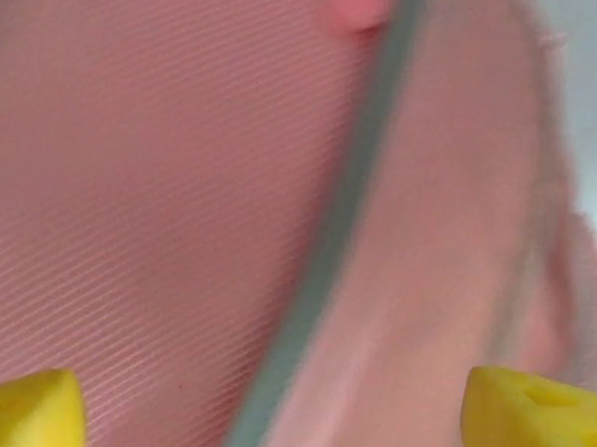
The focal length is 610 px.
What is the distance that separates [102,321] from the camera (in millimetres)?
147

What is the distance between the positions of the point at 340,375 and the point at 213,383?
0.032 metres

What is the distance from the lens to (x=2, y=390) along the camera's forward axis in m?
0.083

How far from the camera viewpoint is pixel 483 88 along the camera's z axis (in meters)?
0.181

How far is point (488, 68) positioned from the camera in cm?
18.2

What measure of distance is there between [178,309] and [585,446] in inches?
3.99

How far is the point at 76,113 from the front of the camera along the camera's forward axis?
0.143 meters

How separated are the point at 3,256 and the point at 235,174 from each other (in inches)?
2.33

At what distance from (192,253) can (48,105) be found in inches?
1.98

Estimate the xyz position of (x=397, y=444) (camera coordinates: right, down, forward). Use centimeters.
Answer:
(2.6, 5.8, 16.5)

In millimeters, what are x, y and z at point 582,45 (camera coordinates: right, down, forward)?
(161, -102, 346)

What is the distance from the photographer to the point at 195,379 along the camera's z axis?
5.96 inches

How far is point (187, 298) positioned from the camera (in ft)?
0.499

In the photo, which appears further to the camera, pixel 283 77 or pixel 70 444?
pixel 283 77

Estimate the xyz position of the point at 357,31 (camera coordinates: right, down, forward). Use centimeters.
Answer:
(1.6, -5.3, 16.6)

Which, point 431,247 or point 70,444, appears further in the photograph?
point 431,247

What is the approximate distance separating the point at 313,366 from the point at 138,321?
45 millimetres

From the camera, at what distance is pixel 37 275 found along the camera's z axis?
5.60 inches

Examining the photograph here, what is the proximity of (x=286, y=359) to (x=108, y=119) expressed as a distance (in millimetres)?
74

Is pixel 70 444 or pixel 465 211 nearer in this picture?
pixel 70 444

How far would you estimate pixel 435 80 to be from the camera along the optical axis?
175mm
